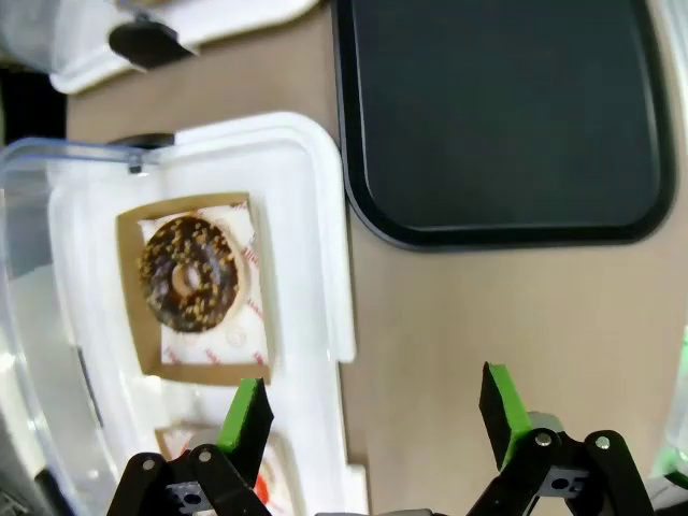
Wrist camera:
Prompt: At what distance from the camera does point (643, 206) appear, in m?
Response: ~0.243 m

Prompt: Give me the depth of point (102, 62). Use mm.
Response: ~287 mm

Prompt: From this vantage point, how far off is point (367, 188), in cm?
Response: ~28.1 cm

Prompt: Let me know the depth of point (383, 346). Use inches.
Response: ~11.7 in

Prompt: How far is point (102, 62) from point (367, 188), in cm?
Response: ~28.3 cm

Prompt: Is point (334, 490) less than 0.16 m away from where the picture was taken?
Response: no

